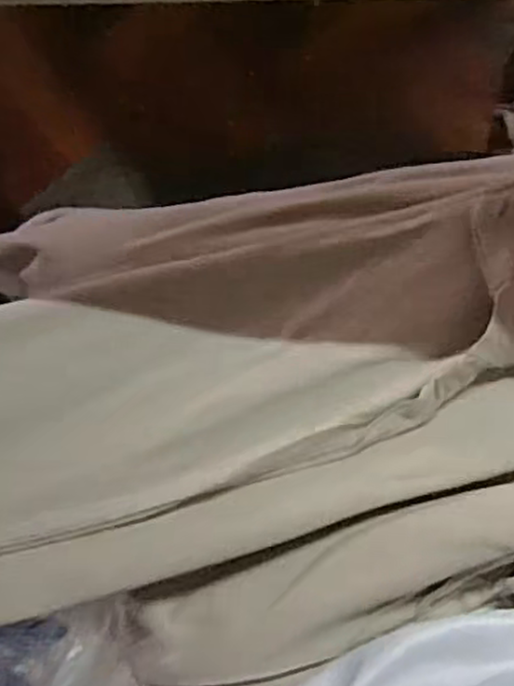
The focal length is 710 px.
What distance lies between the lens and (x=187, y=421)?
438mm

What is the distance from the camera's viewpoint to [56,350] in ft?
1.424

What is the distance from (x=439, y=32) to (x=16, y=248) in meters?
0.657

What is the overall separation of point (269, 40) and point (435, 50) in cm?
22.4

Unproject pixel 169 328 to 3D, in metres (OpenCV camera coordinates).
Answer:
(-0.052, -0.010, 0.443)

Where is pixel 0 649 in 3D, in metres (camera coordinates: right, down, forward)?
(-0.251, 0.301, 0.730)

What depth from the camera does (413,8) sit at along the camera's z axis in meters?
0.863

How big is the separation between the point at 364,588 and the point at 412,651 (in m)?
0.049

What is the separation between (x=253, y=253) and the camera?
1.500 ft

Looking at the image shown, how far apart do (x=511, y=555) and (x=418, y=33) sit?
713 mm

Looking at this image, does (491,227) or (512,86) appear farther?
(512,86)

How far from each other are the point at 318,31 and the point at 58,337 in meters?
0.589

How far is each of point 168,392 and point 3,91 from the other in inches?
39.38

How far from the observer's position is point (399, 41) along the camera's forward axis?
2.890ft

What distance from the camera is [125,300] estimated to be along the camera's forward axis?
0.441 m

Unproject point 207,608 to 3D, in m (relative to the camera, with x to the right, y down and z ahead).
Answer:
(-0.028, 0.155, 0.425)

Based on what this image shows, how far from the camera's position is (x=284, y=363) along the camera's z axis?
1.441ft

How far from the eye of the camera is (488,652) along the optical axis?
34.7cm

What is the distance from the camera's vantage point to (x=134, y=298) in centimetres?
44.2
